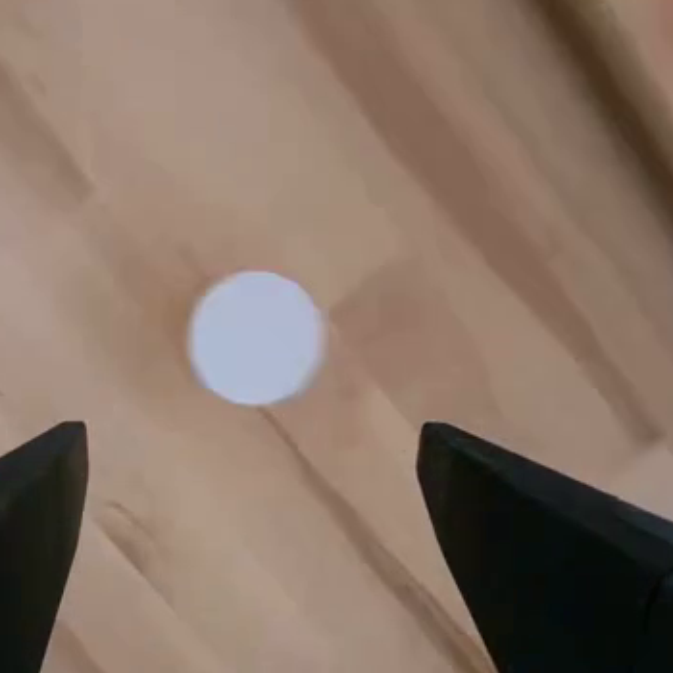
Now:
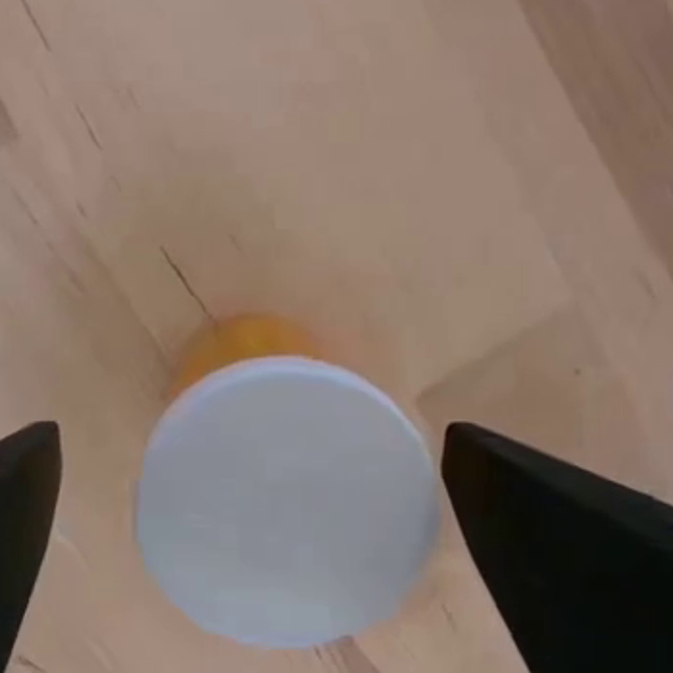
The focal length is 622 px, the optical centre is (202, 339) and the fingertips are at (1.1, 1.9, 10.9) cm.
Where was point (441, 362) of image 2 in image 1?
[338, 287]
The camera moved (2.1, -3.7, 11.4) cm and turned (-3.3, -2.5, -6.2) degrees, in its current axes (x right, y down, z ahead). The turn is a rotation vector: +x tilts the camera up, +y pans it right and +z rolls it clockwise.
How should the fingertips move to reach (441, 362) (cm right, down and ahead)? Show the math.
Same point in image 1: (338, 287)
Lens distortion: small
Corrected for the turn = (338, 287) rotated by (3.3, 2.5, 6.2) degrees = (374, 267)
Shift in y = 267 - 362 = -95 px
Pixels from centre = 267 - 339 = -72 px
Depth = (focal length * move down - pixels from centre * move ahead) / shift = (622 * (-3.7) - (-72) * 11.4) / (-95) = (-2301.4 - (-820.8)) / (-95) = -1480.6 / (-95) = 15.6 cm
Right of the camera = (x - centre x) * depth / focal length = (441 - 202) * 15.6 / 622 = 6.0 cm
Down from the camera = (y - centre y) * depth / focal length = (362 - 339) * 15.6 / 622 = 0.6 cm
From the fingertips = (right, down, depth) - fingertips = (6.0, 0.6, 15.6) - (1.1, 1.9, 10.9) = (4.9, -1.3, 4.7) cm
Is that point where the fingertips would close? no
